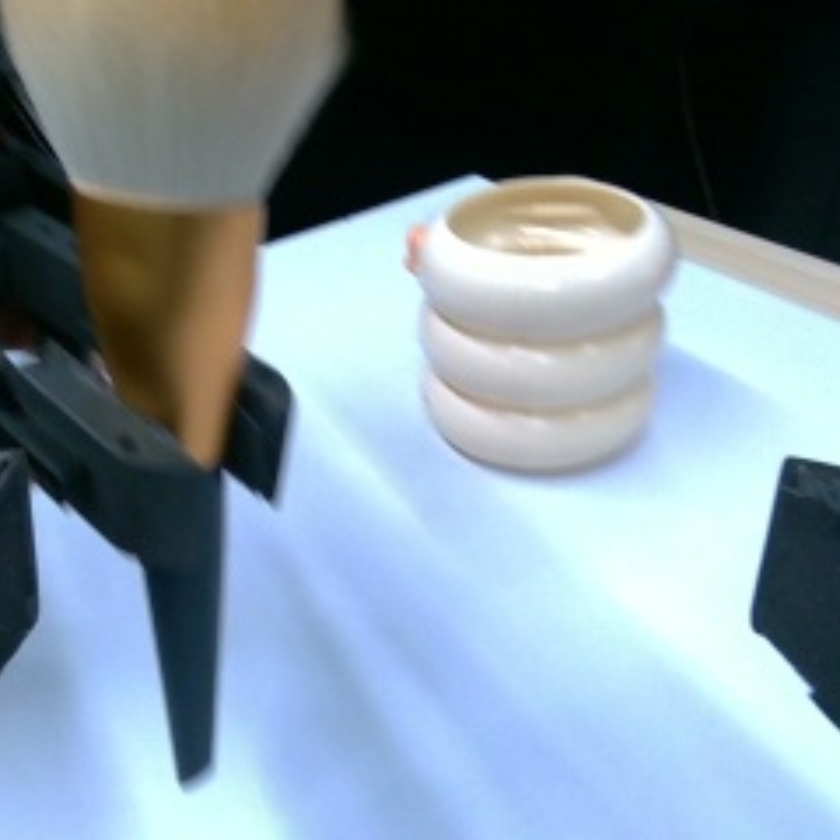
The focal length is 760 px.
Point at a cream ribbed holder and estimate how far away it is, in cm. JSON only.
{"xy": [544, 264], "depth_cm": 27.1}
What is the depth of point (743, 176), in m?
1.348
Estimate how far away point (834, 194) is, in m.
1.294
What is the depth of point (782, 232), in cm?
135.4
